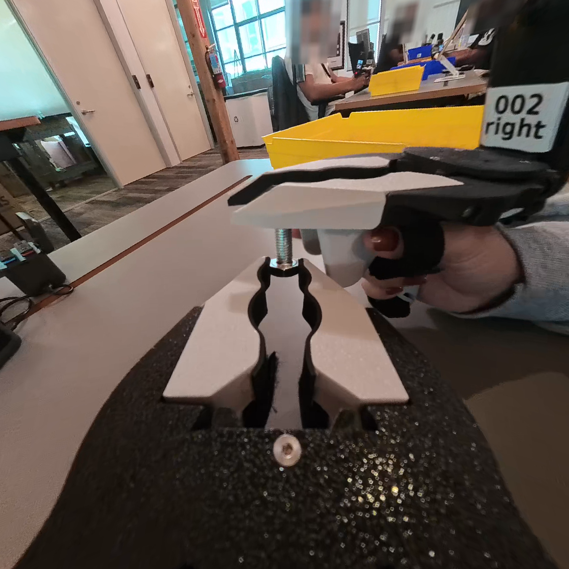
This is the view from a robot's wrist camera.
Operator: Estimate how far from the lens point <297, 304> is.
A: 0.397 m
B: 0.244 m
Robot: B
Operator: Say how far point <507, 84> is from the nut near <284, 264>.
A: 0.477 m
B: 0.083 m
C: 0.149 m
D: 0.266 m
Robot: C
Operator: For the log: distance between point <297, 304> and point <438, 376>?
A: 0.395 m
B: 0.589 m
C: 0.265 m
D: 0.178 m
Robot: D
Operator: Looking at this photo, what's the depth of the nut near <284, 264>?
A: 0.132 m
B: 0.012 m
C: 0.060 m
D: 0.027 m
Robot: A
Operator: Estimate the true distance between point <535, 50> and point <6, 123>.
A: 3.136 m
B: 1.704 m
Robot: B
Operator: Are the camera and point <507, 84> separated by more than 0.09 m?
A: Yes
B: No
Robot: A
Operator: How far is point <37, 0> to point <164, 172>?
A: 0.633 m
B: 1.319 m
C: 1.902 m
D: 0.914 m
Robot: C
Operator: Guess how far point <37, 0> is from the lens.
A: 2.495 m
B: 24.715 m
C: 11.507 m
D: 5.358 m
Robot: A
